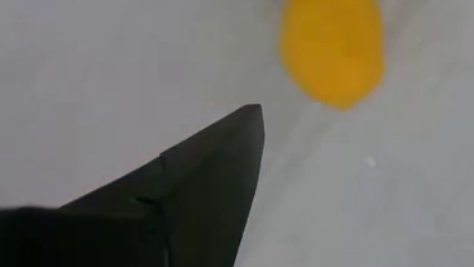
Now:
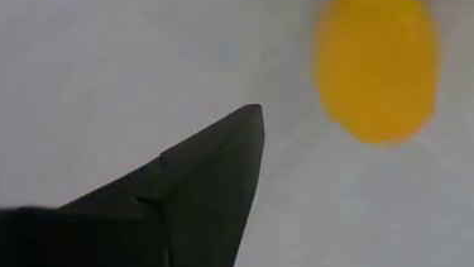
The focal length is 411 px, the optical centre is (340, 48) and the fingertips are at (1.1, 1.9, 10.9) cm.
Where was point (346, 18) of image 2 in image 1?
[303, 1]
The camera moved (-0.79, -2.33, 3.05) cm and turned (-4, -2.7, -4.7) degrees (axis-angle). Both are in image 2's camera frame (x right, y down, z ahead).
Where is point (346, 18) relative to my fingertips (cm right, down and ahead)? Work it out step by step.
Same point in image 1: (303, 1)
Lens distortion: small
With the camera's turn undone = (303, 1) rotated by (4, 2.7, 4.7) degrees = (327, -30)
Parallax in y = -30 - 18 = -48 px
Pixels from centre = -30 - 48 = -78 px
Depth = (focal length × move down - pixels from centre × move ahead) / parallax = (411 × (-2.33) - (-78) × 3.05) / (-48) = (-957.63 - (-237.9)) / (-48) = -719.73 / (-48) = 15.0 cm
Right of the camera = (x - centre x) × depth / focal length = (346 - 340) × 15.0 / 411 = 0.2 cm
Down from the camera = (y - centre y) × depth / focal length = (18 - 48) × 15.0 / 411 = -1.1 cm
From the fingertips = (right, down, depth) - fingertips = (0.2, -1.1, 15.0) - (1.1, 1.9, 10.9) = (-0.9, -3.0, 4.1) cm
Between the fingers? no
